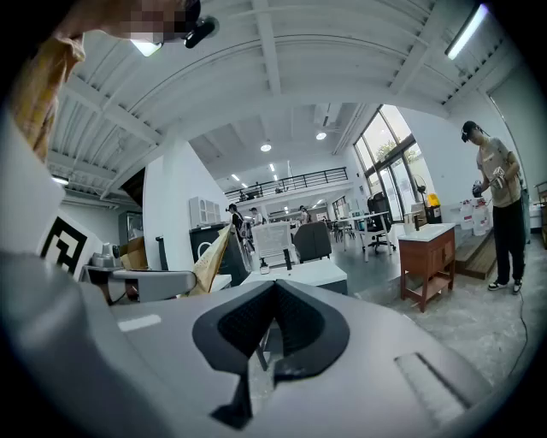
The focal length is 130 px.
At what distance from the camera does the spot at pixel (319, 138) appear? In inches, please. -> 214.3 in
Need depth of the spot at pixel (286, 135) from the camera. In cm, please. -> 561.5 cm
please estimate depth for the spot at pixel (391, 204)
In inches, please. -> 152.4 in
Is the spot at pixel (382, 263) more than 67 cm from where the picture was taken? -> Yes
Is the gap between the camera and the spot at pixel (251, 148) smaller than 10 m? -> Yes
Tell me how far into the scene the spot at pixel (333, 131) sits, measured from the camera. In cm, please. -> 510.2 cm
